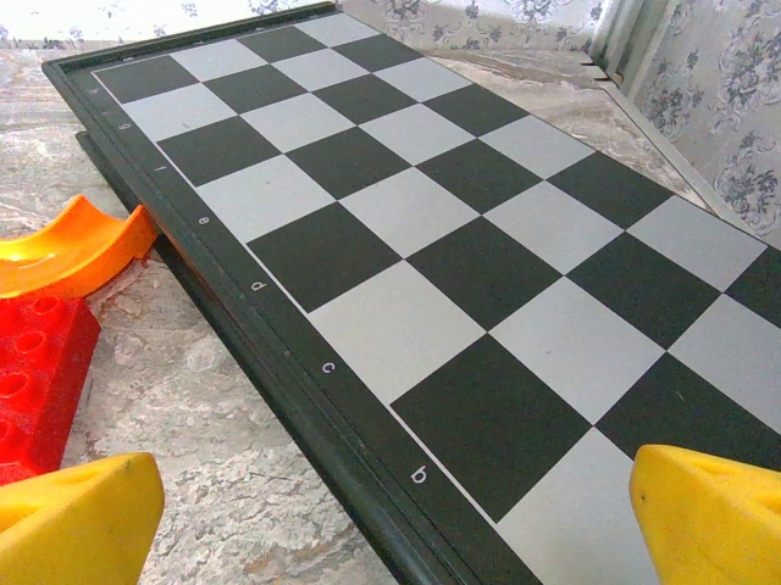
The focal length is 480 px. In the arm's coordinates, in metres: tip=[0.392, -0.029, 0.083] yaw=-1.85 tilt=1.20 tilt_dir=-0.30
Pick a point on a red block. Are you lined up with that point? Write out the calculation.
Red block: pixel (37, 366)
Spot straight below the gripper: (391, 522)
Offset right in the picture ≈ -0.115 m
Offset up in the picture ≈ 0.051 m
Picture right, in the arm's axes = (cos(yaw), sin(yaw)) = (cos(-1.85), sin(-1.85)) = (-0.276, -0.961)
Picture up, in the arm's axes = (-sin(yaw), cos(yaw)) = (0.961, -0.276)
Move = offset right * picture right + offset up * picture up = -0.115 * (-0.276, -0.961) + 0.051 * (0.961, -0.276) = (0.081, 0.096) m
Goal = tip + move = (0.392, -0.029) + (0.081, 0.096) = (0.473, 0.067) m
Length of the move = sqrt(0.081^2 + 0.096^2) = 0.126 m
Lined up (within 0.02 m)? 0.126 >= 0.02, so no
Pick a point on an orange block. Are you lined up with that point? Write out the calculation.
Orange block: pixel (73, 250)
Spot straight below the gripper: (391, 522)
Offset right in the picture ≈ -0.134 m
Offset up in the picture ≈ 0.116 m
Picture right, in the arm's axes = (cos(yaw), sin(yaw)) = (cos(-1.85), sin(-1.85)) = (-0.276, -0.961)
Picture up, in the arm's axes = (-sin(yaw), cos(yaw)) = (0.961, -0.276)
Move = offset right * picture right + offset up * picture up = -0.134 * (-0.276, -0.961) + 0.116 * (0.961, -0.276) = (0.148, 0.097) m
Goal = tip + move = (0.392, -0.029) + (0.148, 0.097) = (0.540, 0.068) m
Length of the move = sqrt(0.148^2 + 0.097^2) = 0.177 m
Lined up (within 0.02 m)? 0.177 >= 0.02, so no
